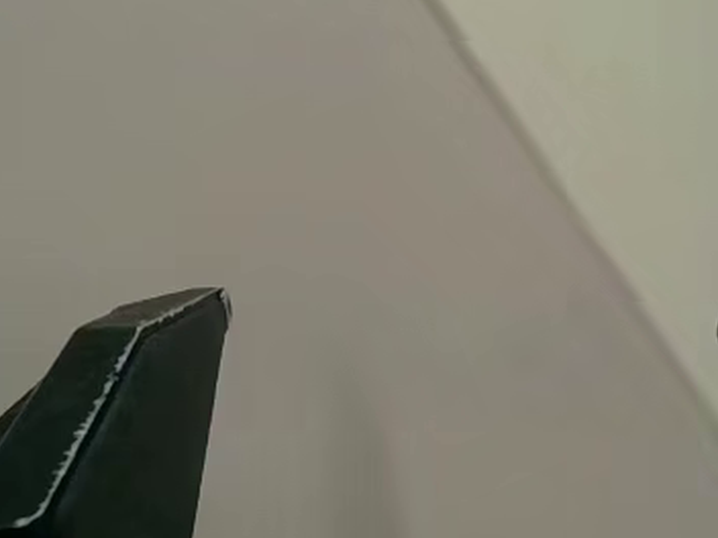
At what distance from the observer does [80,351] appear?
0.074 m

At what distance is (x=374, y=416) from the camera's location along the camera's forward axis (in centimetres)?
20.3

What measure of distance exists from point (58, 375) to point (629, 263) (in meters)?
0.277

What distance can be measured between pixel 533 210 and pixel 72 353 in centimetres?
23.8

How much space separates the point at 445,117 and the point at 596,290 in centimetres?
8.5

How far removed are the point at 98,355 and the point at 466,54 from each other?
0.264 metres

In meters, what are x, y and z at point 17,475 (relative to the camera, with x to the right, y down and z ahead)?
(-0.025, 0.015, 0.062)

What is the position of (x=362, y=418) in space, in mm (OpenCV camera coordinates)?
(1, 37, 200)

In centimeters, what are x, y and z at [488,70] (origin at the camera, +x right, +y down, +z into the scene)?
(5.2, -7.9, 31.6)

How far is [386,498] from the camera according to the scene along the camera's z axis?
0.638ft

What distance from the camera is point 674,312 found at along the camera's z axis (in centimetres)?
31.7

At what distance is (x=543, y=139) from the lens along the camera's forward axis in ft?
1.043

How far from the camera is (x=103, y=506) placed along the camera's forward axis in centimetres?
6.4

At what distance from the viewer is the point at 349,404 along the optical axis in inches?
7.87

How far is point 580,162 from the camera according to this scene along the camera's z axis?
0.327 metres

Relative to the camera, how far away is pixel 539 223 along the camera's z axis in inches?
11.46

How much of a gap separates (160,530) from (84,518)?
0.014 metres
